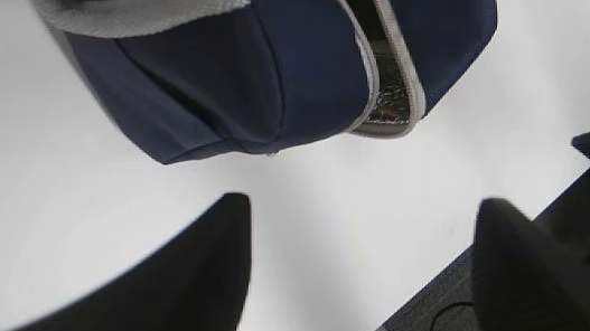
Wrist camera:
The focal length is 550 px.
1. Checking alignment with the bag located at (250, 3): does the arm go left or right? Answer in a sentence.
To bring the tool in line with the bag located at (250, 3), nudge it left.
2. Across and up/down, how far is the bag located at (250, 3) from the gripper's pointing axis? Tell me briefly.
It's 3.4 cm to the left and 4.3 cm up.
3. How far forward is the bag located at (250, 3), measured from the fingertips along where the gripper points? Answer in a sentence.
Counting only the direction the gripper points, the bag located at (250, 3) is ahead of the jaw tips by 5.9 cm.
